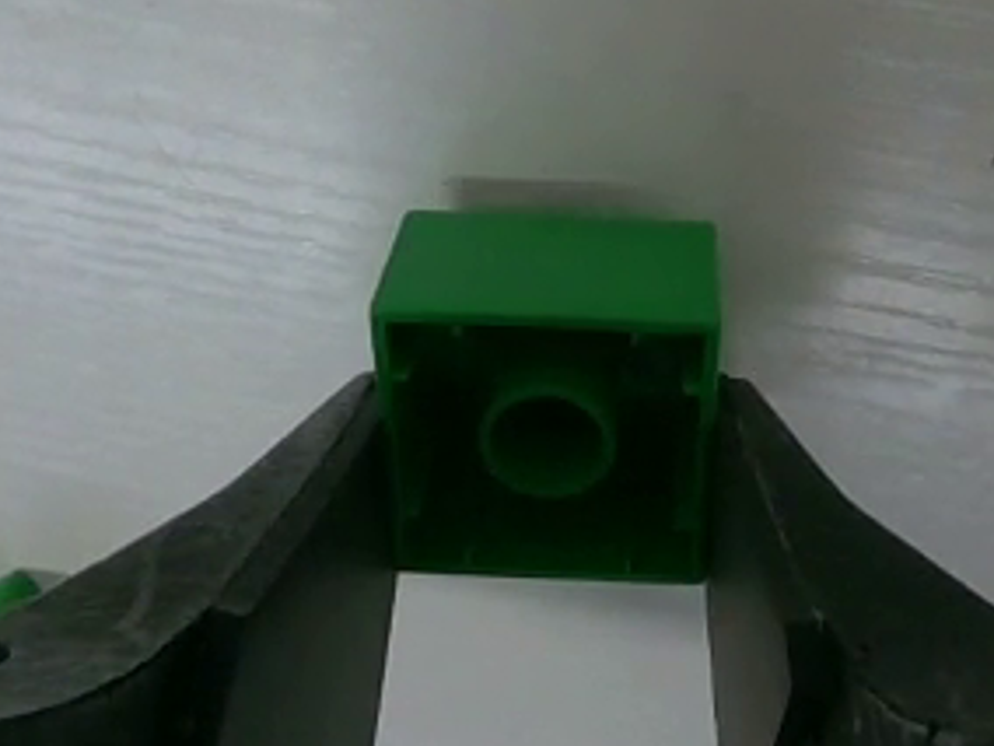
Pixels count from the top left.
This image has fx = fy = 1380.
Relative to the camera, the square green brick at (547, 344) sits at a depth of 0.13 metres.
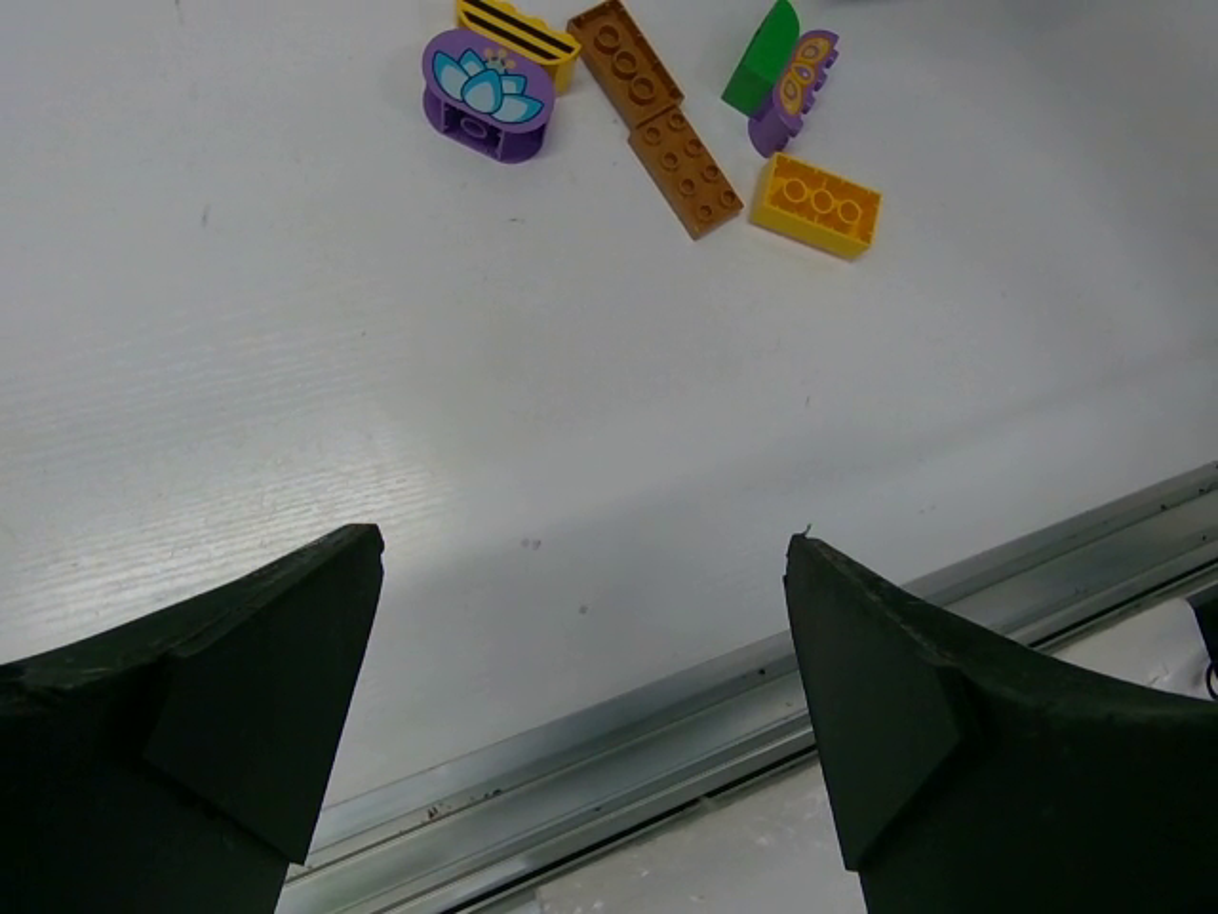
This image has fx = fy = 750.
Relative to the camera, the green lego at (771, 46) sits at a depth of 0.38 metres.
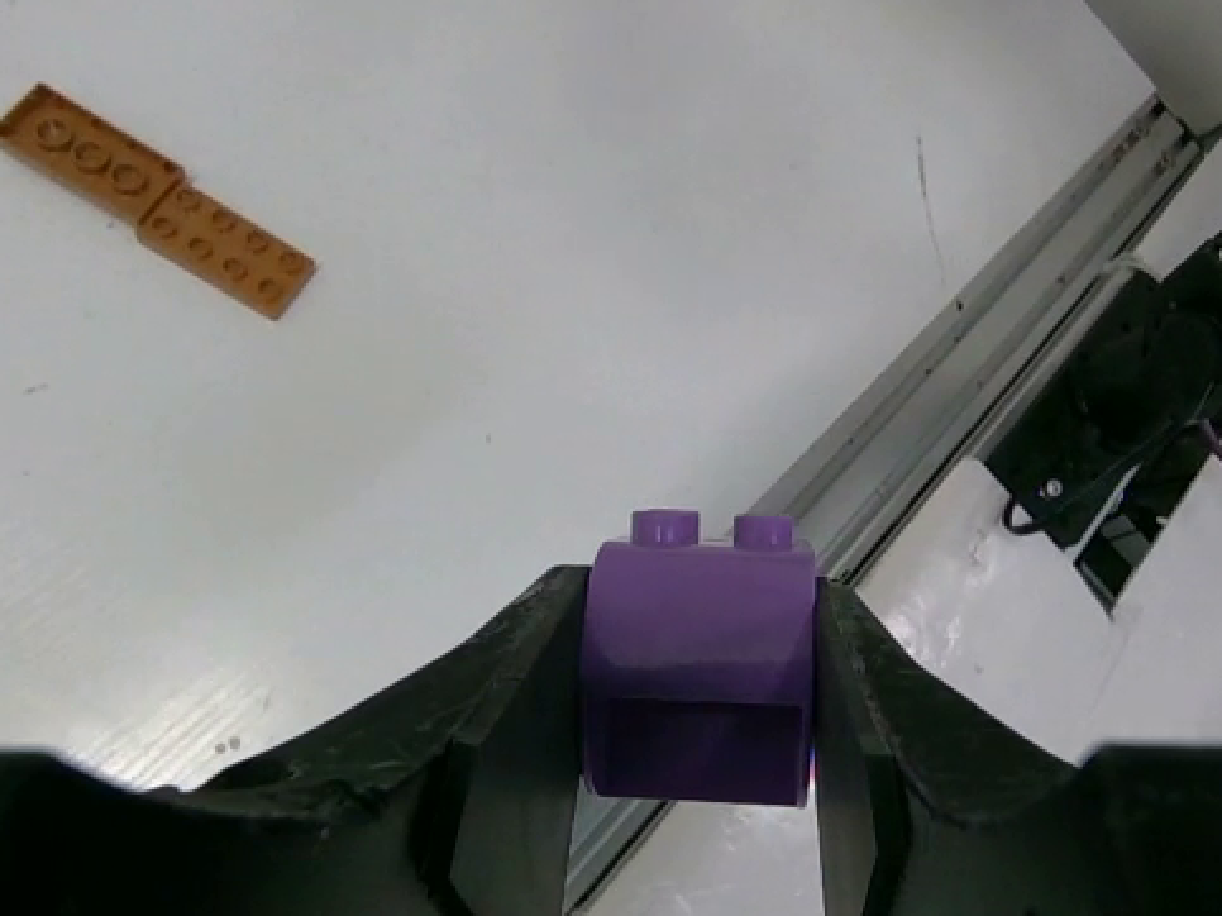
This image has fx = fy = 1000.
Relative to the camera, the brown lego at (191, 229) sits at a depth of 0.42 metres.
